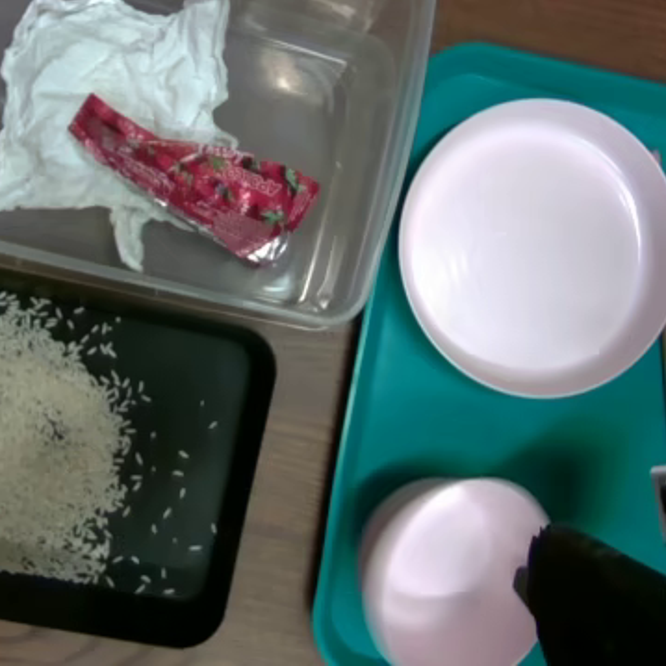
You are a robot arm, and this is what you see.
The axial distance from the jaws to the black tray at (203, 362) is 258 mm.
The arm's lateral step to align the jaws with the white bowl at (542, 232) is 194 mm to the right.
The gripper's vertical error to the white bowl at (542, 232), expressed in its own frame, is 40 mm down.
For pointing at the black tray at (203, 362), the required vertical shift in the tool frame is down.
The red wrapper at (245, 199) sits 266 mm from the gripper's fingertips.
